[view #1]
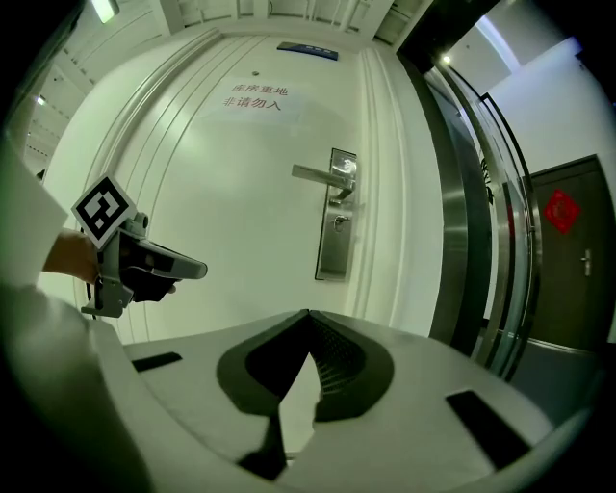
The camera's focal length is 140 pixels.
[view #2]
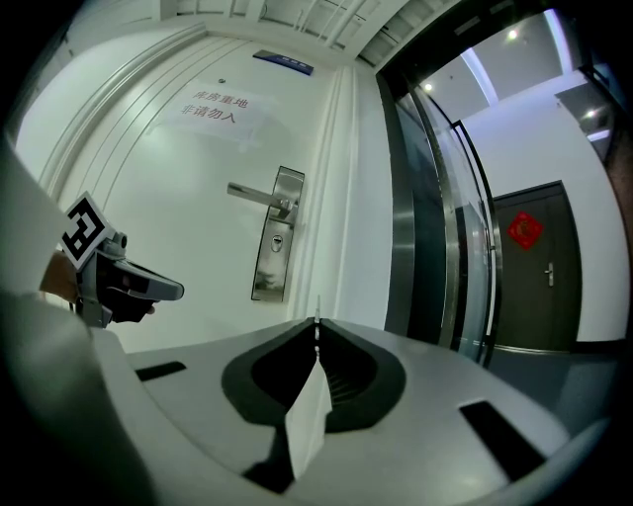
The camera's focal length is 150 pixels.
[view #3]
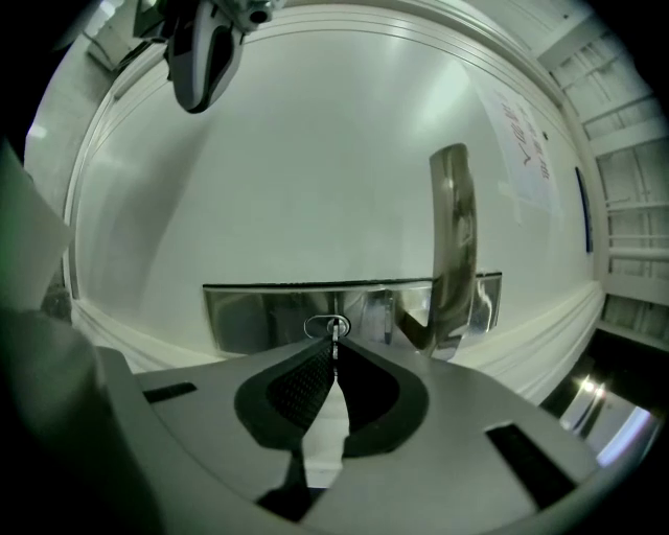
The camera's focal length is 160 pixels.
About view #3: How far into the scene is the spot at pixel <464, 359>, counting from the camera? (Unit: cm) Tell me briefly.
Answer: Depth: 12.5 centimeters.
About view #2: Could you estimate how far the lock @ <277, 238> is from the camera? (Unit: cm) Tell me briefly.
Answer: It's 33.0 centimeters away.
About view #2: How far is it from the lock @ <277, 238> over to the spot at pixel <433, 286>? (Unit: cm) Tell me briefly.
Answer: Around 44.9 centimeters.
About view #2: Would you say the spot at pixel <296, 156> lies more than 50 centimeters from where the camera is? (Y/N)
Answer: N
